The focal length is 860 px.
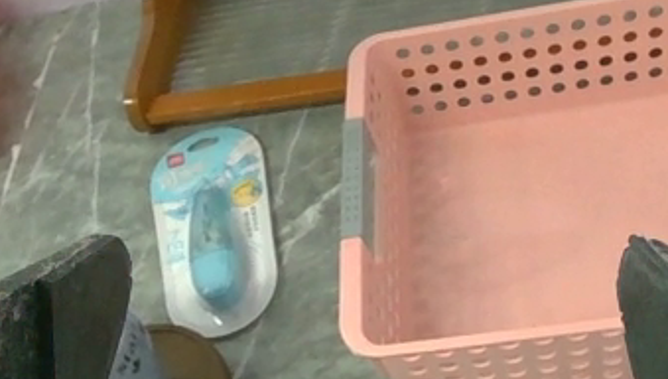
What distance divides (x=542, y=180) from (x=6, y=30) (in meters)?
0.500

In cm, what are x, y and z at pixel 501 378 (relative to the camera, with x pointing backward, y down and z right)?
(-40.1, 8.8, 7.9)

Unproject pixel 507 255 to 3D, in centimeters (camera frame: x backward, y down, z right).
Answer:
(-47.8, 3.7, 9.8)

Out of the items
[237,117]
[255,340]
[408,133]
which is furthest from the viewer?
[237,117]

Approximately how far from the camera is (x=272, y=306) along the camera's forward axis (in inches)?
19.88

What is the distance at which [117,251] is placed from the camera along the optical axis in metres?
0.151

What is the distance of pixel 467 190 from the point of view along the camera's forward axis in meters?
0.512

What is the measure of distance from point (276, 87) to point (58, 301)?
1.546 ft

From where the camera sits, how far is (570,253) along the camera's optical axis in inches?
18.38

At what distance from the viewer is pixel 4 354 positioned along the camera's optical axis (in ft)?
0.359

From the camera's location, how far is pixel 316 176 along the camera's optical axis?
557 mm

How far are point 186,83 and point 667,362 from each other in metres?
0.559

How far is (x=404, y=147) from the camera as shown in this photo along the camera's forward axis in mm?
532

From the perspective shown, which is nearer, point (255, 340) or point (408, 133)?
point (255, 340)

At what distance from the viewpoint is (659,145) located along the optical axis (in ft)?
1.621

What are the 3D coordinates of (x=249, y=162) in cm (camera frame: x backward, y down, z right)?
(-57.8, -1.8, -5.5)

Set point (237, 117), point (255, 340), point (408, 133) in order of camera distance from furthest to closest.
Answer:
1. point (237, 117)
2. point (408, 133)
3. point (255, 340)

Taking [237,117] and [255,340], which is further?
[237,117]

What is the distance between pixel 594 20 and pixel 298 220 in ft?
0.707

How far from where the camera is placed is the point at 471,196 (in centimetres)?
50.8

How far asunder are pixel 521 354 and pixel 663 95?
22.4cm

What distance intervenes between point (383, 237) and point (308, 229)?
0.092m
